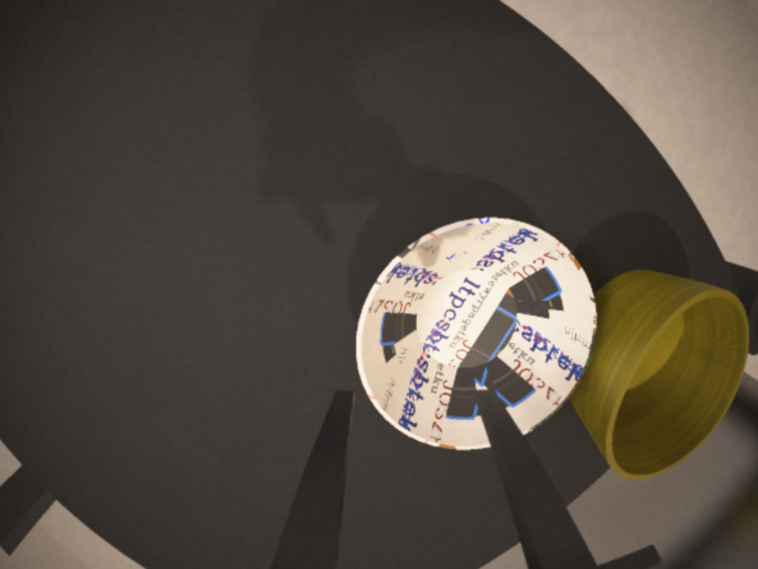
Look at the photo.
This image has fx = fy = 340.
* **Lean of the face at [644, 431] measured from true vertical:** 5 degrees
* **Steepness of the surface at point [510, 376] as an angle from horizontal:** 53 degrees
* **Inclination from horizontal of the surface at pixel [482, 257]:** 52 degrees
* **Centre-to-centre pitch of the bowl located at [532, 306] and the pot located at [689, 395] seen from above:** 14.7 cm
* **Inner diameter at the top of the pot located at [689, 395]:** 13.4 cm
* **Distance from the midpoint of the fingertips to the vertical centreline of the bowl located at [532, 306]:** 4.2 cm
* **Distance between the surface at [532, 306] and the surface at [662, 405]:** 17.1 cm
